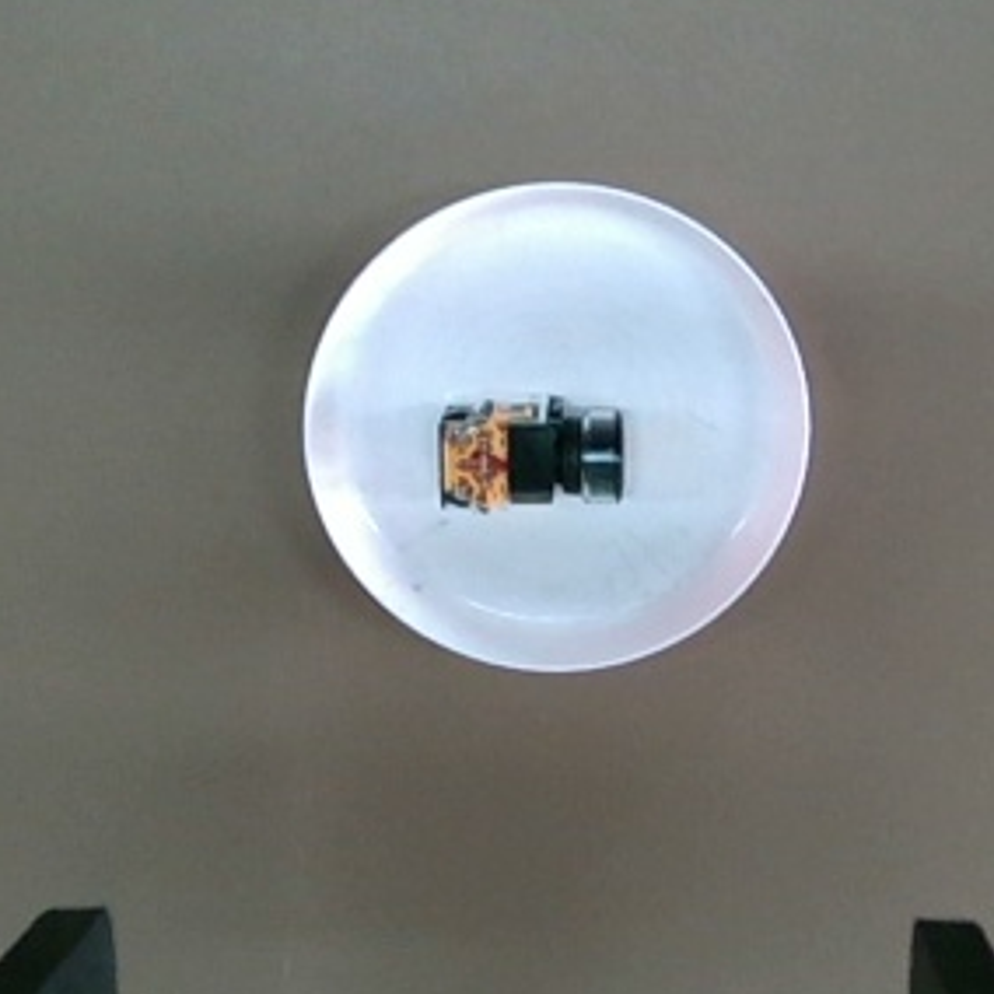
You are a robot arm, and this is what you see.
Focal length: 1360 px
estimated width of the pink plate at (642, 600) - 0.184 m
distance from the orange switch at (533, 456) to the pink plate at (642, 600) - 0.081 m
